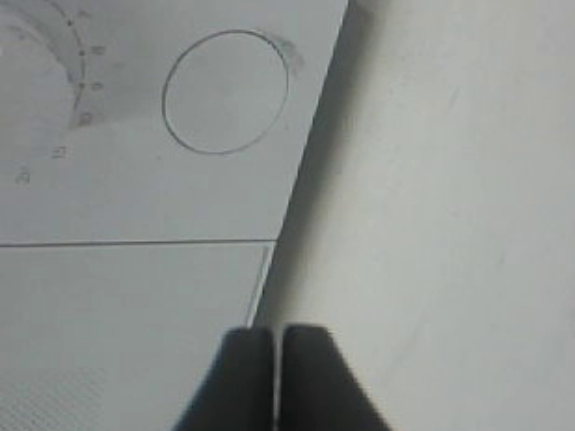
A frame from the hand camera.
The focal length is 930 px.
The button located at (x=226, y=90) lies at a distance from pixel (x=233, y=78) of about 0.4 centimeters.
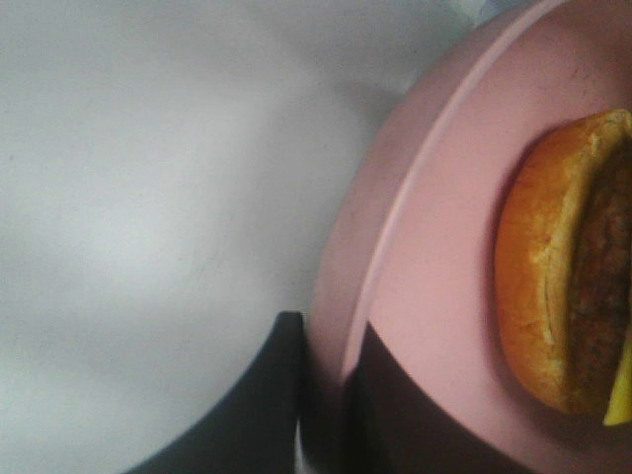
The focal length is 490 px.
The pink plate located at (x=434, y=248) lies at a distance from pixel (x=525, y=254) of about 2.6 centimeters.
